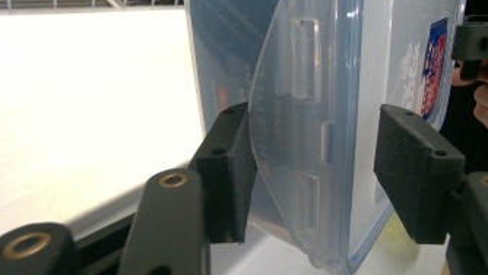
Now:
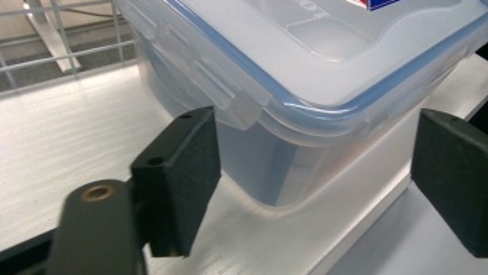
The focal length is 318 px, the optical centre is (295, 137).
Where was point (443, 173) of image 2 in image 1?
on the gripper
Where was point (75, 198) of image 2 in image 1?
on the gripper
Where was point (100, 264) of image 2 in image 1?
on the gripper
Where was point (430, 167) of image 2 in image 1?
on the gripper
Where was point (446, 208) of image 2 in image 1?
on the gripper
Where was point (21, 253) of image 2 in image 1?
on the gripper
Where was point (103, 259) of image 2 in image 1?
on the gripper
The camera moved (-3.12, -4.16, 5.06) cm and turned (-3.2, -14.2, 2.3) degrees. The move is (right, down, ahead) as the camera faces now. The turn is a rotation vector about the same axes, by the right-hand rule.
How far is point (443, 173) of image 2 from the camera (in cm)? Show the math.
In image 1: it moves with the camera, so can't triangulate
Depth ≈ 9.8 cm
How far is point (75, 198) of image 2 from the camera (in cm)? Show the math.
In image 1: it moves with the camera, so can't triangulate
Depth ≈ 7.2 cm
